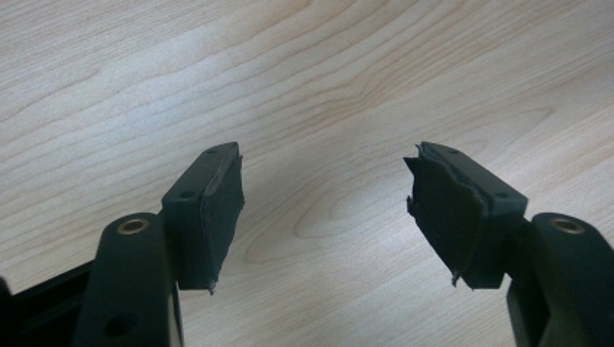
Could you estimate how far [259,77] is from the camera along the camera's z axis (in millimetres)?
178

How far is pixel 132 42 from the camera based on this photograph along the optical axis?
0.17 metres

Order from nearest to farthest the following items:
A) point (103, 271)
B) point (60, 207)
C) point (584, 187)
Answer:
1. point (103, 271)
2. point (60, 207)
3. point (584, 187)

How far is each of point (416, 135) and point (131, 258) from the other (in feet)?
0.52

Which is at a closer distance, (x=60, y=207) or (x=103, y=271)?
(x=103, y=271)

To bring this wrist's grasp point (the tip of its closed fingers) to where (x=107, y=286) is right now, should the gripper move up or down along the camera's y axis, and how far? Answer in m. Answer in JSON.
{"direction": "down", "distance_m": 0.025}

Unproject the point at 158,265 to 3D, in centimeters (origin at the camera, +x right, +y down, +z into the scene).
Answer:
(-3.0, 1.8, 6.2)

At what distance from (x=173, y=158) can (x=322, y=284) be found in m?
0.11

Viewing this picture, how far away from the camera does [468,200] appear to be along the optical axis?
81 millimetres

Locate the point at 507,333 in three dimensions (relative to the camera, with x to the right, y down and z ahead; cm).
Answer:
(11.2, 8.9, 17.4)

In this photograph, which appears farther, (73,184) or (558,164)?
(558,164)

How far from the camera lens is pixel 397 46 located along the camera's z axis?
187 millimetres

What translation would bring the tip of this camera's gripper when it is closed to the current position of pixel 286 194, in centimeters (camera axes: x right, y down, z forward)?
(-1.6, 1.6, 6.5)

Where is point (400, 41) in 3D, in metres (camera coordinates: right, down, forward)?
(0.056, -0.079, 0.187)

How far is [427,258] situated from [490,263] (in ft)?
0.33

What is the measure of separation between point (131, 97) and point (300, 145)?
96 mm

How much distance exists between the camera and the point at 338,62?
0.599 feet

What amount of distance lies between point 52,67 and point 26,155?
1.95 inches

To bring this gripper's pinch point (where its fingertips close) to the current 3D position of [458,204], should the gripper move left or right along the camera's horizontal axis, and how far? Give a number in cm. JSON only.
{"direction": "right", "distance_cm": 3.7}

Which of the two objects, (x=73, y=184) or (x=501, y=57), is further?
(x=501, y=57)

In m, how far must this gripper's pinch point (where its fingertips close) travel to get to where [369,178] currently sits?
0.08

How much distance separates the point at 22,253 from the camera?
0.16 m

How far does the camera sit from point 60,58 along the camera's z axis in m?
0.17

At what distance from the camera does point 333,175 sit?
0.18 metres

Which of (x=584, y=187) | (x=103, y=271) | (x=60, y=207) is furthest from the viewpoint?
(x=584, y=187)

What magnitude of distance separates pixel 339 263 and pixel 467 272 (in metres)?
0.10

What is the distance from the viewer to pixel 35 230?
16.1cm
